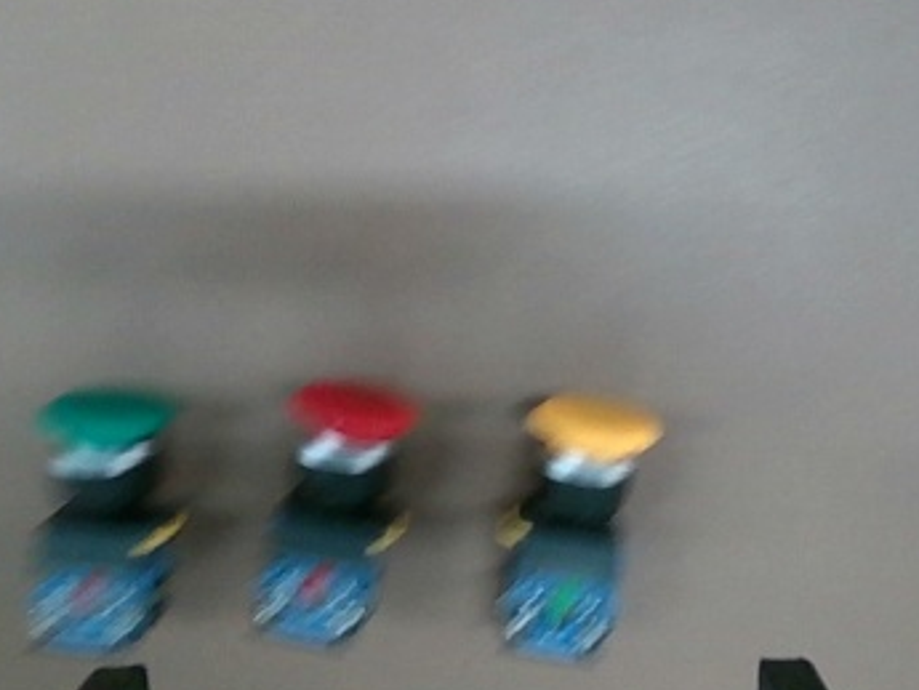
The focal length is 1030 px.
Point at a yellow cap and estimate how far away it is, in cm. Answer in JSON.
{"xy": [598, 427], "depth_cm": 32.4}
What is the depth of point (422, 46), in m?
0.331
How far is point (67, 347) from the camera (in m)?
0.341
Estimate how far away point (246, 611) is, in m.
0.355
